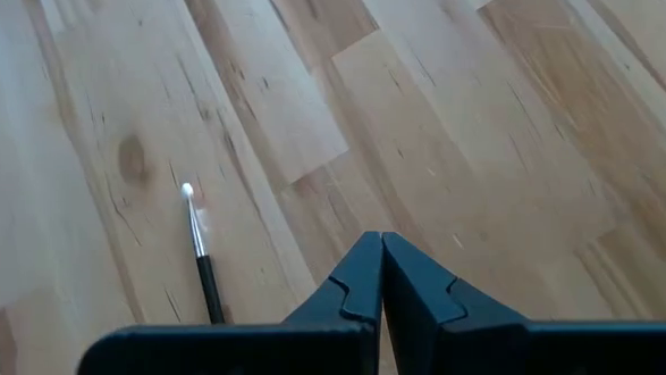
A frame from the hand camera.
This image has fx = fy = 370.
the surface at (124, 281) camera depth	199 millimetres
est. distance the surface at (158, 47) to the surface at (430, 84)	161 millimetres
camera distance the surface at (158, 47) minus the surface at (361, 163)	42 millimetres
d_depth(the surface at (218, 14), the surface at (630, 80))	59 millimetres
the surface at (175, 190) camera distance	201 millimetres
